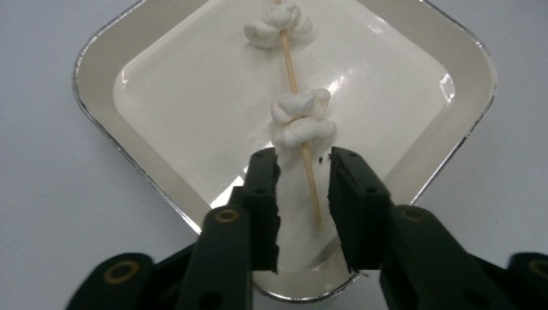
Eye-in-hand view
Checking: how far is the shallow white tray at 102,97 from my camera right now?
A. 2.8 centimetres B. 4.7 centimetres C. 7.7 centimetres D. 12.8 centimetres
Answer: D
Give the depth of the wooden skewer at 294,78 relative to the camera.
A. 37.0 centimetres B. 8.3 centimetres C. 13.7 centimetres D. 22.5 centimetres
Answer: C
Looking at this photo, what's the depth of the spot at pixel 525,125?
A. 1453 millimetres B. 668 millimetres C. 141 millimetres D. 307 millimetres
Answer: C
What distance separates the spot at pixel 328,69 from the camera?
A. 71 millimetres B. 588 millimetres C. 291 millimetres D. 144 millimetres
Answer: D
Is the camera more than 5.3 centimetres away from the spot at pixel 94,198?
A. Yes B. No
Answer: A
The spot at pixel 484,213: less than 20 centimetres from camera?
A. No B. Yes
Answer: B
